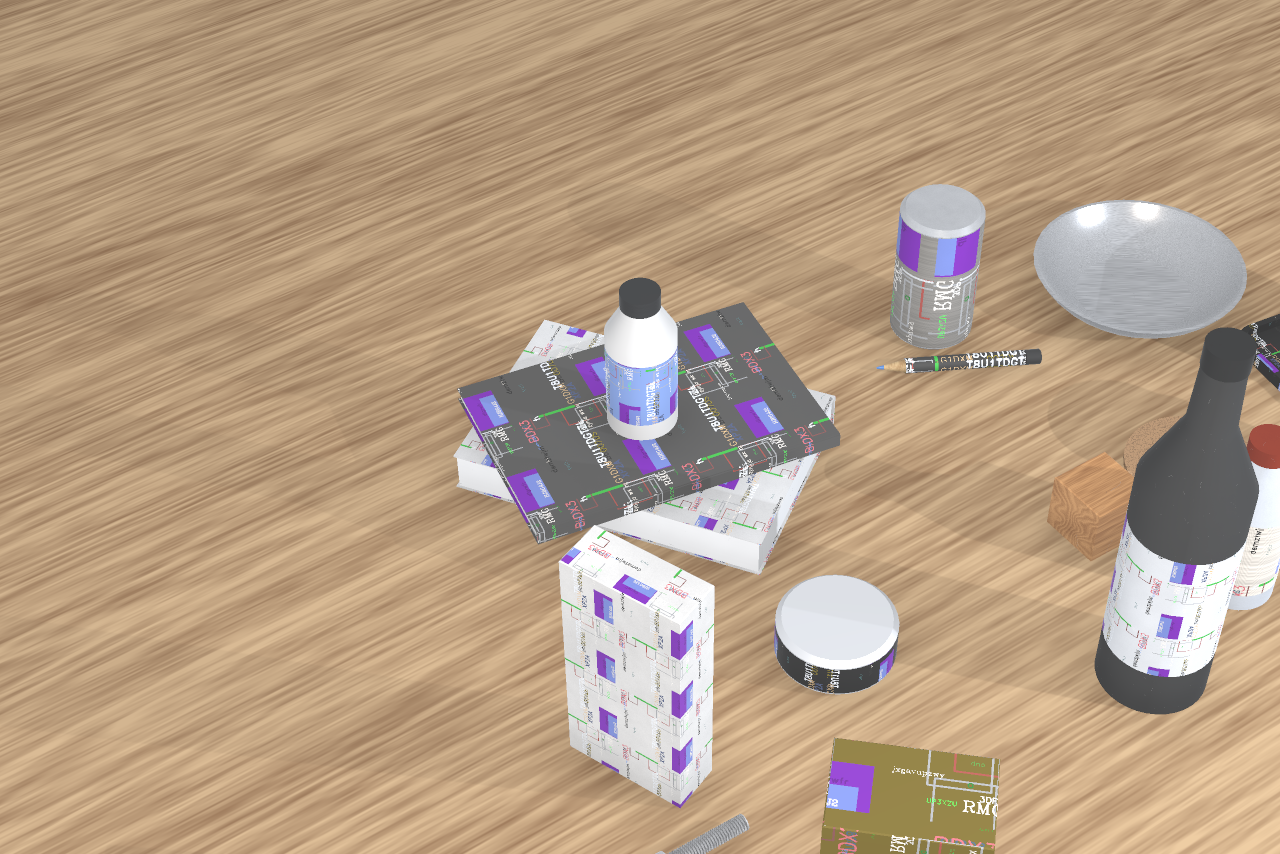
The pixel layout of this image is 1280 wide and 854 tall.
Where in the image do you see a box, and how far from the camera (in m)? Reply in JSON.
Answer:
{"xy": [638, 664], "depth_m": 1.271}

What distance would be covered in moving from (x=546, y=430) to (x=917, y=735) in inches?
14.21

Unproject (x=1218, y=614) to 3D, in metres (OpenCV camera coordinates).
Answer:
(0.374, 0.121, 1.337)

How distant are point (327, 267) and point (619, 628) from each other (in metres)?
0.608

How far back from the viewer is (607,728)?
1339 mm

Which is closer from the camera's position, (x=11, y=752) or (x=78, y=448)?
(x=11, y=752)

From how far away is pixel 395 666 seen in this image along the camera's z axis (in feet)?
4.708

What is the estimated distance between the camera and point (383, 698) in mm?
1415

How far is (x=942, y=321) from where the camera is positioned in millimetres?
1636

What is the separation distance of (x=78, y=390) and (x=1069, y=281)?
0.810 m

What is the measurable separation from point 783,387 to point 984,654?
265 mm

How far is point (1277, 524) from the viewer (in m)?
1.400

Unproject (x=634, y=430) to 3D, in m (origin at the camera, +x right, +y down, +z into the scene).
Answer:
(-0.004, 0.003, 1.523)

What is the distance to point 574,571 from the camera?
125.1cm

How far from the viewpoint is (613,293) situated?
1.718 meters

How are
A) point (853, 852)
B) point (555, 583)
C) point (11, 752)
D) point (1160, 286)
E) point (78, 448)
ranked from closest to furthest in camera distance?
point (853, 852) < point (11, 752) < point (555, 583) < point (78, 448) < point (1160, 286)

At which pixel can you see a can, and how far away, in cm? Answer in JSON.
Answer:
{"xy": [836, 634], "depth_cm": 140.4}

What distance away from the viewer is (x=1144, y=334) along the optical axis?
1.622 metres

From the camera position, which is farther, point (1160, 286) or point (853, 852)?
point (1160, 286)
